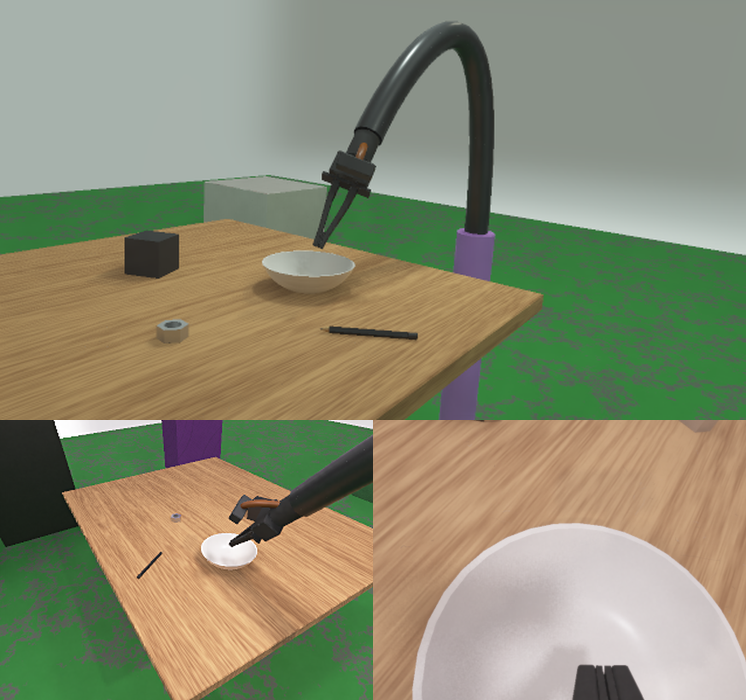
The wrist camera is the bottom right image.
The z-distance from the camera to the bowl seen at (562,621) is 0.196 m.
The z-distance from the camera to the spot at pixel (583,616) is 0.201 m.
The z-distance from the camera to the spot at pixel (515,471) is 0.243 m.
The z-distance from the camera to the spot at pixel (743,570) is 0.255 m.
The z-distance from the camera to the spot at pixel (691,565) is 0.245 m.
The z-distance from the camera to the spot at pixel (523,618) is 0.188 m.
